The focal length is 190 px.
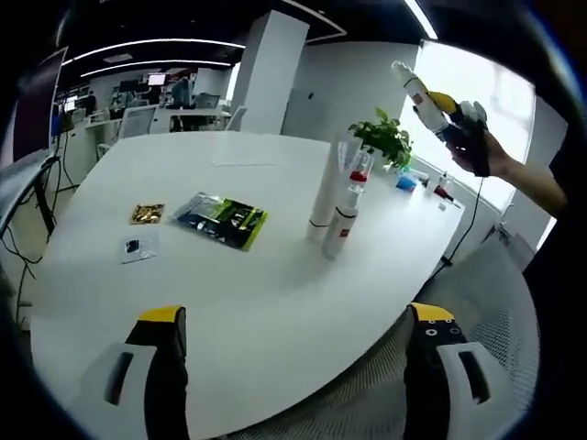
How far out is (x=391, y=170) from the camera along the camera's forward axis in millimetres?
1031

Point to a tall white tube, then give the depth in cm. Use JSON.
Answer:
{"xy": [322, 192], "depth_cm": 29.9}

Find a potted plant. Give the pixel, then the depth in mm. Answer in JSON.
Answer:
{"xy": [385, 137], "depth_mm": 913}

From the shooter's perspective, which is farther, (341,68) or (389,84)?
(341,68)

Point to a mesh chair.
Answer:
(485, 302)

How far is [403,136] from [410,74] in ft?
3.06

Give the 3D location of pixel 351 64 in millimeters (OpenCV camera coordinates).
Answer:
(877, -2503, 2291)

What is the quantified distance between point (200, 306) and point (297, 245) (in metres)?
0.19

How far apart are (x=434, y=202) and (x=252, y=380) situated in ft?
3.82

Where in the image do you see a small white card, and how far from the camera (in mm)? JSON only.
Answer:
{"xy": [138, 247], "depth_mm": 217}

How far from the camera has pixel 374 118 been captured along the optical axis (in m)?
2.34

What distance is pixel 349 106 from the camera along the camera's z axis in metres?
2.57

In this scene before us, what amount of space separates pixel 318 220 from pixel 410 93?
0.25 metres

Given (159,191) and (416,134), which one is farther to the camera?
(416,134)

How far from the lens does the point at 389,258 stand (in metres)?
0.35

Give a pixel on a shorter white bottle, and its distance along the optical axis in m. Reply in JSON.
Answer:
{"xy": [340, 220], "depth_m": 0.278}

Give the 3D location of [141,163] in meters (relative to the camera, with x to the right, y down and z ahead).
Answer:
(-0.484, -0.176, 0.442)

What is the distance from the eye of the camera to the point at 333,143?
25.3 cm

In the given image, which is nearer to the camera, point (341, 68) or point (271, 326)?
point (271, 326)

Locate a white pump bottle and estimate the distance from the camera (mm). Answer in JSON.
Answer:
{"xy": [409, 82], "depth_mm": 190}

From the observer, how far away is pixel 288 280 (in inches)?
10.00

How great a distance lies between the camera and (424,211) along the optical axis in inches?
27.22

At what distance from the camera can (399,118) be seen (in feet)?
6.83
